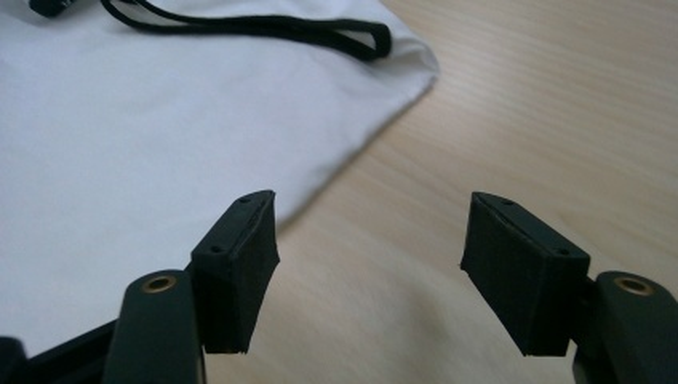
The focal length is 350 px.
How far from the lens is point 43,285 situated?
16.1 centimetres

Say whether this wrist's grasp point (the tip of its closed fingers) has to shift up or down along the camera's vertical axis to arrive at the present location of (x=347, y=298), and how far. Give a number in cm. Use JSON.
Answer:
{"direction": "down", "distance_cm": 4.2}

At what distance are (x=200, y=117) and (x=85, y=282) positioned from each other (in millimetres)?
107

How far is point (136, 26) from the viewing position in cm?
24.9

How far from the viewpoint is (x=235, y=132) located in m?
0.21

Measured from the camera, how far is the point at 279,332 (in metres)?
0.15

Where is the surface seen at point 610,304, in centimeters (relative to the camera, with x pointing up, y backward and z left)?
(-2.0, -6.0, -4.7)

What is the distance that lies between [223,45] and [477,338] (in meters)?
0.24

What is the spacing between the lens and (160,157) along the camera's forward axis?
198mm

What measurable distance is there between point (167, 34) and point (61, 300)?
0.19 meters

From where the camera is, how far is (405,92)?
0.22 m

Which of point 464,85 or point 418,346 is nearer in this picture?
point 418,346

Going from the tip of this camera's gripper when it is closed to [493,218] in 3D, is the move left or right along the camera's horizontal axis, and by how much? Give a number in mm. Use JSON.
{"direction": "right", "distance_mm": 30}

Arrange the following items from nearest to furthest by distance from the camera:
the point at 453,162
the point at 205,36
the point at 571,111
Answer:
the point at 453,162
the point at 571,111
the point at 205,36

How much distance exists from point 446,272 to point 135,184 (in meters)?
0.17

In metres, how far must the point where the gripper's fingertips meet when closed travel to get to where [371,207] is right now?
0.07

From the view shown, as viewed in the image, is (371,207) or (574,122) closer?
(371,207)

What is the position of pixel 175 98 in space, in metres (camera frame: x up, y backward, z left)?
(0.059, -0.220, 0.104)

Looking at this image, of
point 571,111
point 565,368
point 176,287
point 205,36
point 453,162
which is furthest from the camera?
point 205,36

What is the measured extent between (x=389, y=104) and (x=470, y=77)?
6.4 centimetres

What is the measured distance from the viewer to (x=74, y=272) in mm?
164

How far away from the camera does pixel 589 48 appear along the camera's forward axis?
0.25m

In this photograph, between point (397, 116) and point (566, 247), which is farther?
point (397, 116)

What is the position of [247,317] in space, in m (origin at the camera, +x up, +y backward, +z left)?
(-0.027, -0.074, 0.019)

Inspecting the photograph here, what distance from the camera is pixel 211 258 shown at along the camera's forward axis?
2.64 inches

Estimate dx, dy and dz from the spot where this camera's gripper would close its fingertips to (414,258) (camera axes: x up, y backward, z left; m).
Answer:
(-0.026, -0.057, -0.028)
